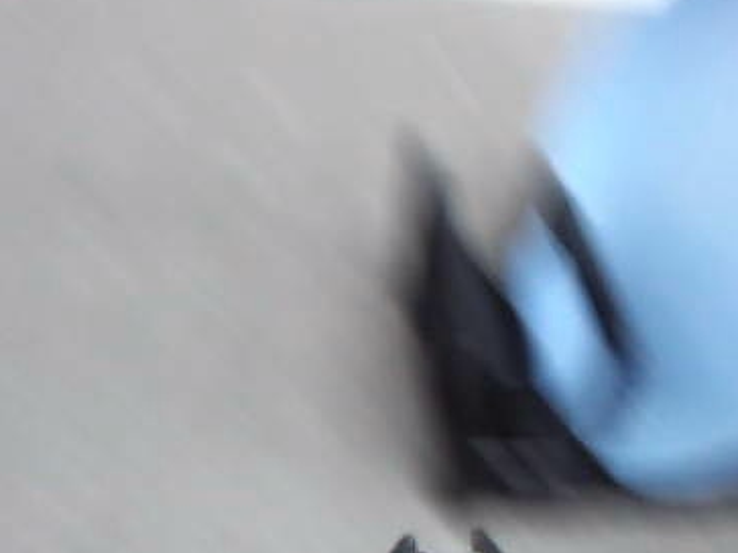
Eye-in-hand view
In this photo, of the point at (537, 247) and the point at (7, 66), the more distant one is the point at (7, 66).
The distance from the camera to the point at (123, 51) exceeds that to the point at (604, 297) by 249 millimetres.
Seen from the camera, of the point at (515, 218) and the point at (415, 261) the further one is the point at (515, 218).
The distance from the camera to the point at (224, 436) is 350 millimetres.
In the real scene, the point at (537, 247) and the point at (224, 436) are separated by 151 millimetres, point to point.
